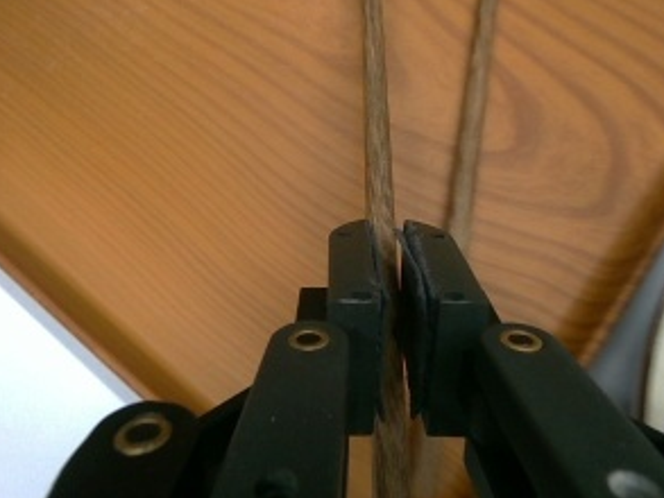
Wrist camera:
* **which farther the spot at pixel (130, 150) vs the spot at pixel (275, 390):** the spot at pixel (130, 150)
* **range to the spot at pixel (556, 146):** 151 mm
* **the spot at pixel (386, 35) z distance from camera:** 164 mm
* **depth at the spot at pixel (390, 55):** 162 mm
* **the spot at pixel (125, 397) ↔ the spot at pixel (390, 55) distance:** 132 mm
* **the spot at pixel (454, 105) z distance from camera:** 156 mm
